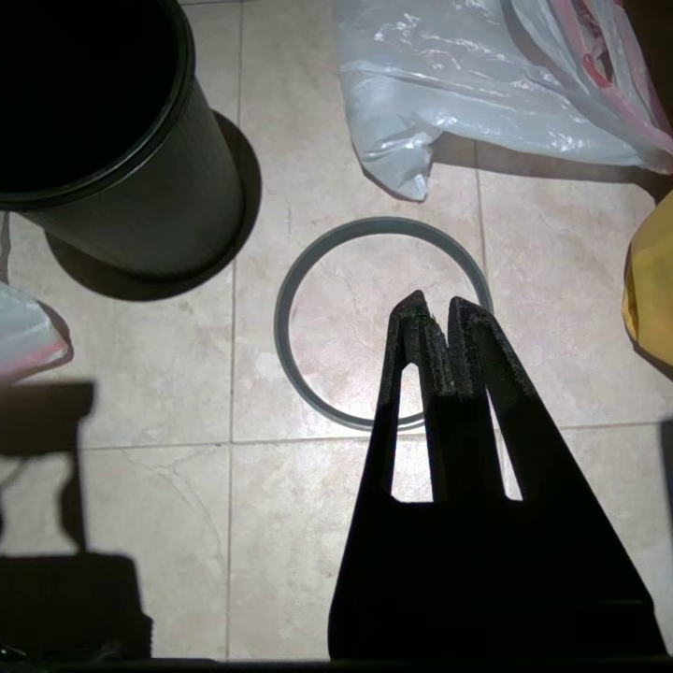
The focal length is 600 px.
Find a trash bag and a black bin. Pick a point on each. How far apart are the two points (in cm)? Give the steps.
Trash bag: at (514, 73), depth: about 70.2 cm
Black bin: at (57, 124), depth: about 66.5 cm
Offset across the image: about 52.0 cm
Depth offset = 70.2 - 66.5 = 3.7 cm
Straight-line distance = sqrt(offset across the image^2 + depth offset^2) = sqrt(52.0^2 + 3.7^2) = 52.1 cm
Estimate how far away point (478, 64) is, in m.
0.708
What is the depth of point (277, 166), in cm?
76.4
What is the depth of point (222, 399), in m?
0.700
